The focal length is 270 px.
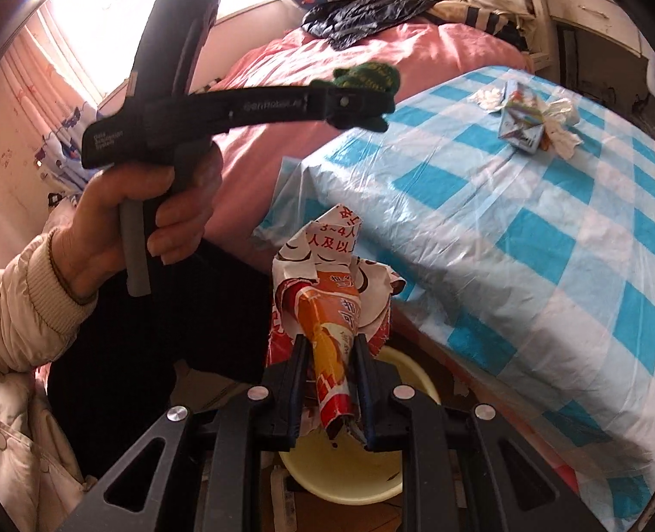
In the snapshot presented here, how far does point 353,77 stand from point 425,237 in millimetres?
128

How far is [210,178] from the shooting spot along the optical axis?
0.14 meters

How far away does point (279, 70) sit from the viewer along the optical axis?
1.799 ft

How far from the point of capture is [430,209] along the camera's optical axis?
0.20 metres

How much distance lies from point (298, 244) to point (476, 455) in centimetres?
13.4

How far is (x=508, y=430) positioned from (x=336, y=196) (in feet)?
0.81

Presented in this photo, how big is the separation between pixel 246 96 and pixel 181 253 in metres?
0.11

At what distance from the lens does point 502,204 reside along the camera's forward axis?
0.591 feet

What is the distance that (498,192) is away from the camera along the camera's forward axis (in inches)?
7.43

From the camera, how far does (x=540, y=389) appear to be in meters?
0.12

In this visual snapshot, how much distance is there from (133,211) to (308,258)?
0.11m

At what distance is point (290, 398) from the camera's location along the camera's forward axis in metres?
0.08

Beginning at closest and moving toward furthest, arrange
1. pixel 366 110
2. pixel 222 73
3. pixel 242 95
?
pixel 242 95
pixel 366 110
pixel 222 73

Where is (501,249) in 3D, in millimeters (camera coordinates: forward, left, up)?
(157, -122, 13)

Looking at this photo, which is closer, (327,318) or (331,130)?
(327,318)

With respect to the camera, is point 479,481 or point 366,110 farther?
point 366,110

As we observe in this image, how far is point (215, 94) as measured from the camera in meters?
0.08

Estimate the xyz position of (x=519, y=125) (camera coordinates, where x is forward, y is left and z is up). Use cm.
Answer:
(18.1, -18.7, 14.2)

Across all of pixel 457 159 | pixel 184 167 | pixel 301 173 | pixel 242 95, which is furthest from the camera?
pixel 301 173

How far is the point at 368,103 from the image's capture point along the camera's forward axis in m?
0.15

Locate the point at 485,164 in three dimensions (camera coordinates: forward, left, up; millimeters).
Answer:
(214, -155, 102)

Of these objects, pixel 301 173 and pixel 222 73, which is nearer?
pixel 301 173

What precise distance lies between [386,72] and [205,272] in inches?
11.02
